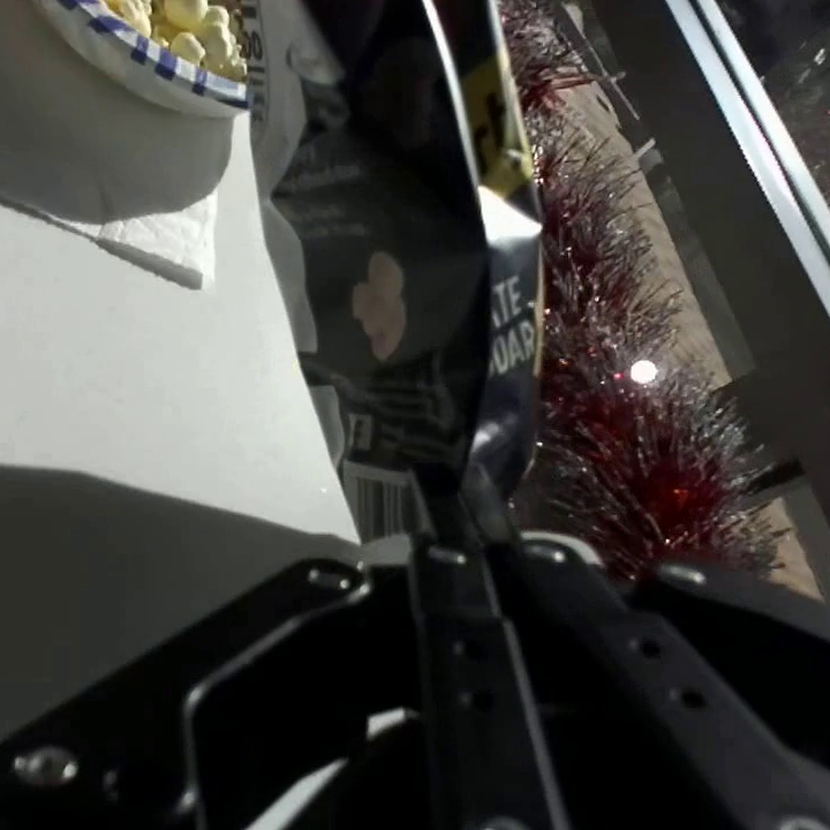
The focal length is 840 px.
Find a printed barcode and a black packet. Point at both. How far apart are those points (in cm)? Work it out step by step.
Printed barcode: at (380, 491), depth ≈ 16.2 cm
Black packet: at (401, 211), depth ≈ 14.0 cm
Difference in the image plane ≈ 4.8 cm
Depth difference = 16.2 − 14.0 = 2.2 cm
Total distance = √(difference in the image plane² + depth difference²) = √(4.8² + 2.2²) = 5.3 cm
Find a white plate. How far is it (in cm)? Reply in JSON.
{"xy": [166, 78], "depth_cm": 25.3}
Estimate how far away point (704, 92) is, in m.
0.572
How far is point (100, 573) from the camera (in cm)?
20.5
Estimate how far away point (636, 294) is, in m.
0.355
